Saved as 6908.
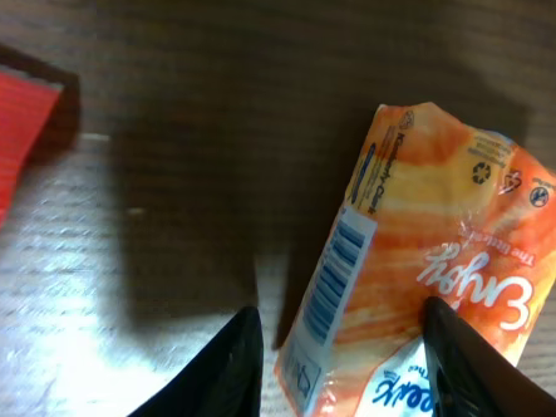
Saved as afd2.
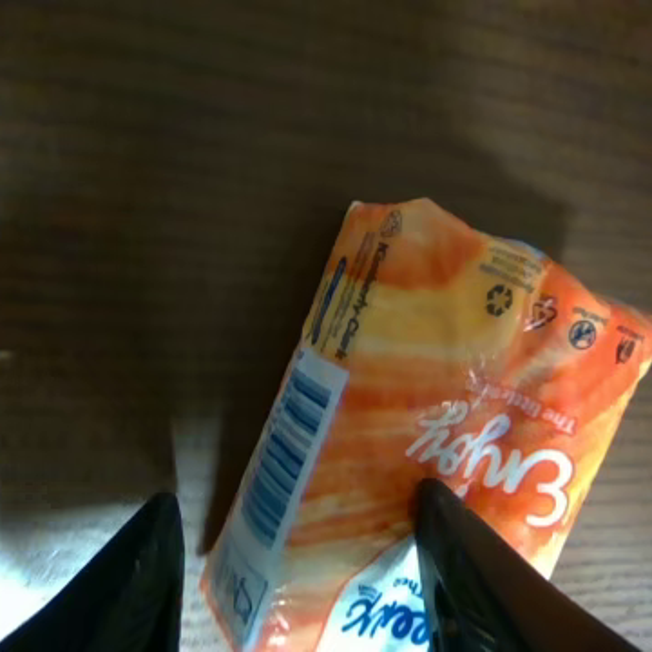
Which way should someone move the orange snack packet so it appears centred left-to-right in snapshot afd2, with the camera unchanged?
left
